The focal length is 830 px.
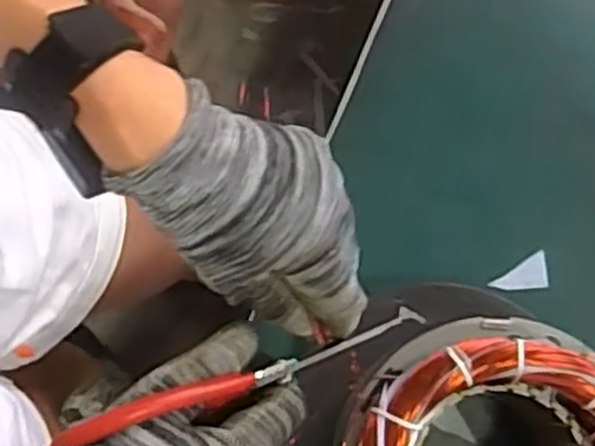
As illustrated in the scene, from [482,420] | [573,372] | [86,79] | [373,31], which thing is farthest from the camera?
[373,31]

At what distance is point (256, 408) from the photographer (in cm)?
37.8

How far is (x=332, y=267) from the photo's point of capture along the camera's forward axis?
34.8cm

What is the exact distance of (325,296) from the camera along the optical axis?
35.8 cm

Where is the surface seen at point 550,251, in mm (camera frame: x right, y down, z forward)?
(169, 19, 551)

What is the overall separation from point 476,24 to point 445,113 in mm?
70

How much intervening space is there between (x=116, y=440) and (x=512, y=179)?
13.00 inches

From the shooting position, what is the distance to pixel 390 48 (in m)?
0.581

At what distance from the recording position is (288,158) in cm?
35.4

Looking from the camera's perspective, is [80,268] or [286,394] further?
[80,268]

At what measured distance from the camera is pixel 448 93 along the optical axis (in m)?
0.574

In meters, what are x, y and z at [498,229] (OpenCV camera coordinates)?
(0.134, 0.004, 0.549)

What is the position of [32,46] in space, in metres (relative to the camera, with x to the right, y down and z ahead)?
(-0.101, -0.067, 0.318)

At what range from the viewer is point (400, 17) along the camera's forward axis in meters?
0.582

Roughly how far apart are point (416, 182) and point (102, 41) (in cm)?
29.0

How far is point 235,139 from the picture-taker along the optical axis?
0.342 m

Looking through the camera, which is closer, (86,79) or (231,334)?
(86,79)

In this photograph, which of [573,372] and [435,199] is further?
[435,199]

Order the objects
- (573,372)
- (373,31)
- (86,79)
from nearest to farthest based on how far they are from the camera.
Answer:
(86,79)
(573,372)
(373,31)

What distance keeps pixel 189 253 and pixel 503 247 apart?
0.270 meters

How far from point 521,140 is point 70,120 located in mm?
338

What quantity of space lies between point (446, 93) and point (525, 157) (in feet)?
0.229

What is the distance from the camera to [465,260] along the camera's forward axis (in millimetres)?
541
